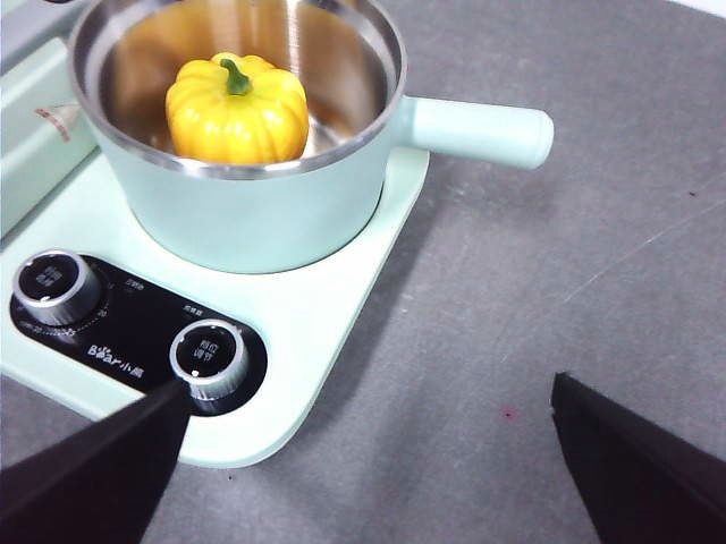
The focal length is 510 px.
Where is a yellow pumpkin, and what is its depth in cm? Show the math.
Pixel: (236, 110)
Edges: (166, 108), (306, 108)
Apparent size = 306 - 166 = 140 px
Physical size ≈ 7.5 cm
Distance = focal length × physical size / apparent size = 510 × 7.5 / 140 = 27.3 cm
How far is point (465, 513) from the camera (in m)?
0.28
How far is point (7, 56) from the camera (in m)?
0.25
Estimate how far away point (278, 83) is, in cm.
28.8
